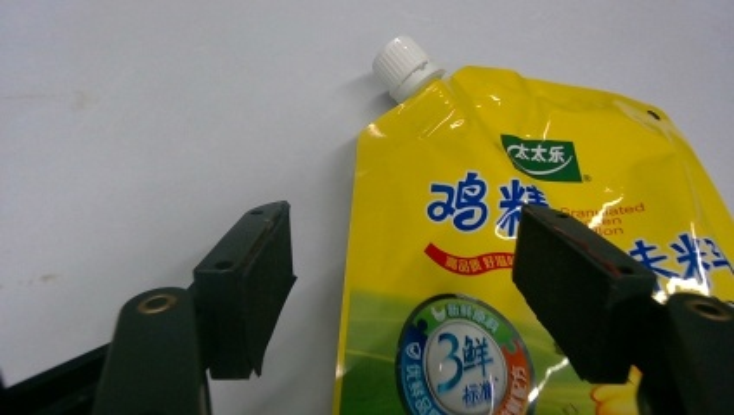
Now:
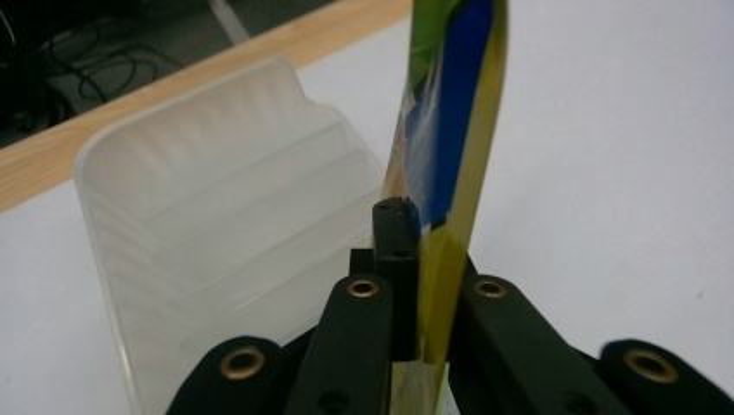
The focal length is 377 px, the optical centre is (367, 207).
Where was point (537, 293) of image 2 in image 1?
out of view
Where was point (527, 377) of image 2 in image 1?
on the gripper
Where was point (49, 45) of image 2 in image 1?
out of view
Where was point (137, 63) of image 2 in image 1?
out of view
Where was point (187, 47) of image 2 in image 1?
out of view
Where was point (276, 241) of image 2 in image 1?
out of view
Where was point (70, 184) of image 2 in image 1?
out of view
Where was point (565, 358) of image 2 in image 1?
on the gripper
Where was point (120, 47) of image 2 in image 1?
out of view
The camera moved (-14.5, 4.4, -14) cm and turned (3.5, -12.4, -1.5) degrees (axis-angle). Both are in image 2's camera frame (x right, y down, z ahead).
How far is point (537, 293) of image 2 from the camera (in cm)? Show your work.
In image 1: out of view, so can't triangulate
Depth ≈ 23.2 cm
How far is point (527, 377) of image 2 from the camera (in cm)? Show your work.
In image 1: it moves with the camera, so can't triangulate
Depth ≈ 5.1 cm
